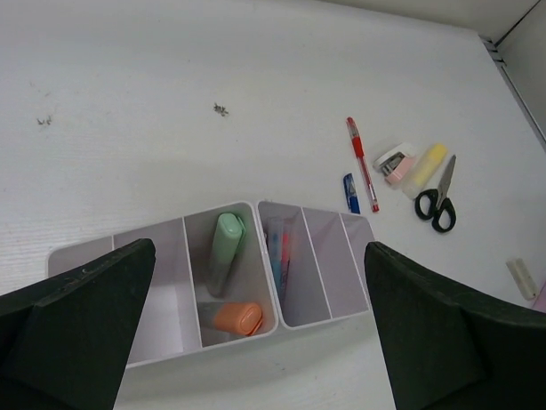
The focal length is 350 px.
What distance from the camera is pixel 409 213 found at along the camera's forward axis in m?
0.475

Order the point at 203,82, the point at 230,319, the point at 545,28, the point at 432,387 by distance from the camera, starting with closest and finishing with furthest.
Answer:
the point at 432,387, the point at 230,319, the point at 203,82, the point at 545,28

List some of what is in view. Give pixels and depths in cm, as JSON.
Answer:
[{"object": "orange marker", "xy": [236, 317], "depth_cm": 23.5}, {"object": "green marker", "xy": [225, 249], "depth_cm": 26.6}]

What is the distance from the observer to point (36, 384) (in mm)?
75

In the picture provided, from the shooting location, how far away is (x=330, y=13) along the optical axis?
0.615 m

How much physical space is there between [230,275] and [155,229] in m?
0.080

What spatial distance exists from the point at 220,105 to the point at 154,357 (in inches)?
12.01

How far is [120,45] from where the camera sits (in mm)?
441

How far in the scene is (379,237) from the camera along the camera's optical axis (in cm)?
44.2

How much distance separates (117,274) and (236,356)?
0.812 feet

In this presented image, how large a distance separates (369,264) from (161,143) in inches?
12.78

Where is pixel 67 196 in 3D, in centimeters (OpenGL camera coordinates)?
(-20.6, 0.8, -34.3)

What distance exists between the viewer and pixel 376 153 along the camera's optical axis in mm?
504

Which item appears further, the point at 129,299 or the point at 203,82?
the point at 203,82

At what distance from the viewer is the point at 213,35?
19.77 inches

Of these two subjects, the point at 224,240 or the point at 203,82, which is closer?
the point at 224,240

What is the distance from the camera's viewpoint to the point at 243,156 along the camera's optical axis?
0.429 metres

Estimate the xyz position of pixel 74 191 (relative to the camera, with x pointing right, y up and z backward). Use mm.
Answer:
(-201, 13, -347)
